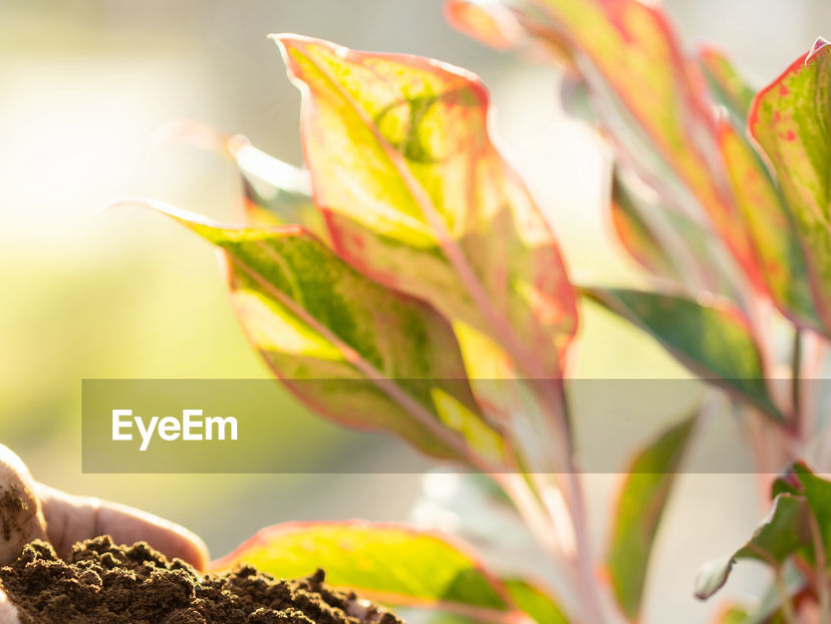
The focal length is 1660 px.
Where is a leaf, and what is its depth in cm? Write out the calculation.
Position in the image: (350, 342)
Endpoints: (150, 204), (503, 463)
Apparent span = sqrt((503 - 150)^2 + (463 - 204)^2) = 438 px
Real span: about 11.5 cm
Depth = focal length * real span / apparent span = 1660 * 11.5 / 438 = 43.6 cm
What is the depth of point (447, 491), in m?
0.519
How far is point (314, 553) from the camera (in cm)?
43.7
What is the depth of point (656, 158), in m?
0.462
